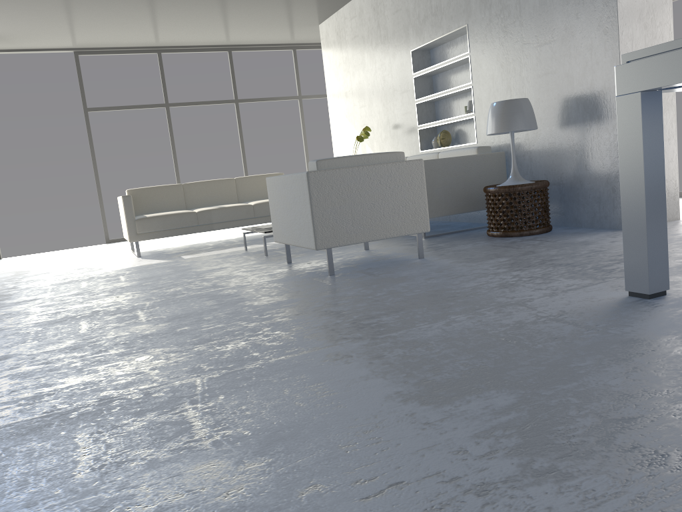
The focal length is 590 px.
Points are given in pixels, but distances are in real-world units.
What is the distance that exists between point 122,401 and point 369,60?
18.5 ft

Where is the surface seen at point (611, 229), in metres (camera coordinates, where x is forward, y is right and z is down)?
(3.90, 1.79, -0.18)

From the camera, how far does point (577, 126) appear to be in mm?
4029

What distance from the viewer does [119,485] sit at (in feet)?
3.84

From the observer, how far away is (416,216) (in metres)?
3.51

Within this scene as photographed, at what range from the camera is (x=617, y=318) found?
6.25 feet

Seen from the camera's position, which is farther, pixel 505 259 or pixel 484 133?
pixel 484 133

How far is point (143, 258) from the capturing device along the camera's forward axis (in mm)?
5465

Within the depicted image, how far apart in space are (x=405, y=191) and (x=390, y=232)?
261mm

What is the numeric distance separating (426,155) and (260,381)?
4041mm

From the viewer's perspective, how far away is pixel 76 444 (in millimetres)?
1396

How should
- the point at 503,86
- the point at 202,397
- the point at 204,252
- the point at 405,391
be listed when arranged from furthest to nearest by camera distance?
the point at 204,252, the point at 503,86, the point at 202,397, the point at 405,391

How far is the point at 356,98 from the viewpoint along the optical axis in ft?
23.0

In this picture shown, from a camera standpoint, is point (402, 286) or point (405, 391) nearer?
point (405, 391)

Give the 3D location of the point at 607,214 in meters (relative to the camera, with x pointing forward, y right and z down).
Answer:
(3.92, 1.77, -0.28)

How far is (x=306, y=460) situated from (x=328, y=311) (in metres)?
1.29

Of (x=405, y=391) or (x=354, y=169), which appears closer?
(x=405, y=391)

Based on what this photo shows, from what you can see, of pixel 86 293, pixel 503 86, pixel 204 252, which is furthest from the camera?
pixel 204 252

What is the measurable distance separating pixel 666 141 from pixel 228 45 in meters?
6.09

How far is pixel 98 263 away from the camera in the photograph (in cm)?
545

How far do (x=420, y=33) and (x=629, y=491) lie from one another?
5257 mm

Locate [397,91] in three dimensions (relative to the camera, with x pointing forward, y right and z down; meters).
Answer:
(6.14, 0.59, -1.71)

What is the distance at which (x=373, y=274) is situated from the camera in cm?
323
